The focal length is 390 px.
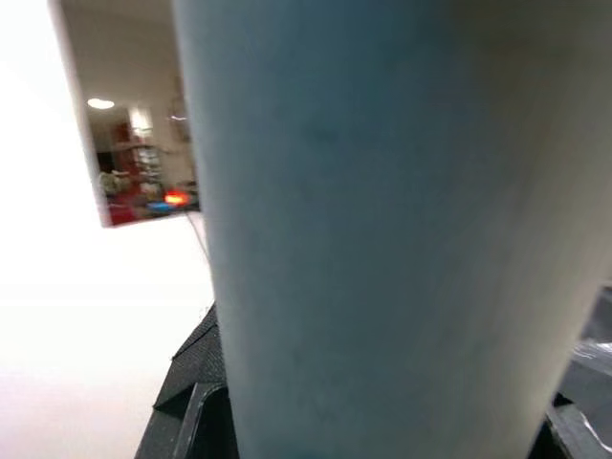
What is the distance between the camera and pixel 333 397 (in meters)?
0.056

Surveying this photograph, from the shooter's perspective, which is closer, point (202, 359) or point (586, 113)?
point (586, 113)

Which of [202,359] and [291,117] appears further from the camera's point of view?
[202,359]

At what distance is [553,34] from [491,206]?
0.018m

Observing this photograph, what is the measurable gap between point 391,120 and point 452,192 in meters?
0.011

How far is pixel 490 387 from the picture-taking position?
0.056 meters

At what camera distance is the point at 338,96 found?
0.042 m

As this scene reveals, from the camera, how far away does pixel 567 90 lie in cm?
4.1

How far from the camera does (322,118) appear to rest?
0.043 meters

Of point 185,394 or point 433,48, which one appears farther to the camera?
point 185,394

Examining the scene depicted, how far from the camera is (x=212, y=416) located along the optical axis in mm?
64

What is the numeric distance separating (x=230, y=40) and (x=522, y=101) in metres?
0.033

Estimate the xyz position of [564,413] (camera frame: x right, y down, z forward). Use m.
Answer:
(0.043, 0.031, 0.064)

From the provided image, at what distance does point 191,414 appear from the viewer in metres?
0.063

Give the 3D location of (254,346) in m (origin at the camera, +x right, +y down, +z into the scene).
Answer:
(-0.007, 0.019, 0.059)

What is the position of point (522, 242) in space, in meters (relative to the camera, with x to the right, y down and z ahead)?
(0.027, 0.002, 0.047)

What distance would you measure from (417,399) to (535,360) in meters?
0.018

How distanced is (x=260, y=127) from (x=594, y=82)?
37 millimetres

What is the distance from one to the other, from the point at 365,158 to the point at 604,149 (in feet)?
0.093

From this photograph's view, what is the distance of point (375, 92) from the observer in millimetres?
42

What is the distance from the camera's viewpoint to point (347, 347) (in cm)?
5.3
